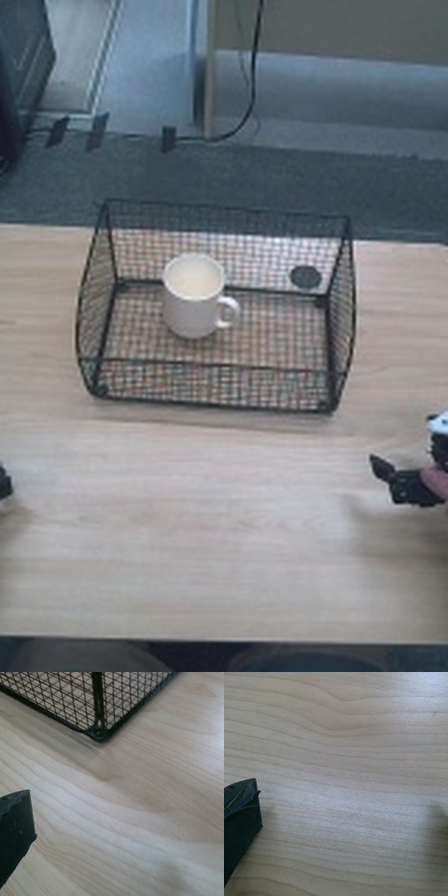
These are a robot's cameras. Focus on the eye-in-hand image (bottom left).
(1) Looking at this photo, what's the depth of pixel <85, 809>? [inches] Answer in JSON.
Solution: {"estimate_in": 6.2}
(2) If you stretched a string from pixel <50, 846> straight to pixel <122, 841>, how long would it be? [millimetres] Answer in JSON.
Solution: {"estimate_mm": 50}
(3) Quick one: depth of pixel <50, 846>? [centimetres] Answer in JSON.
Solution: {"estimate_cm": 14.2}
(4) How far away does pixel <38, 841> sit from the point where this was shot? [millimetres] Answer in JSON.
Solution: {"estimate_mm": 144}
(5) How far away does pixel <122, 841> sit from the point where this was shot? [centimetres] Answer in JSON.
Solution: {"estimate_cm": 14.3}
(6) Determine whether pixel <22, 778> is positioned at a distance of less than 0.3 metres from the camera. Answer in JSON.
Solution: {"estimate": true}
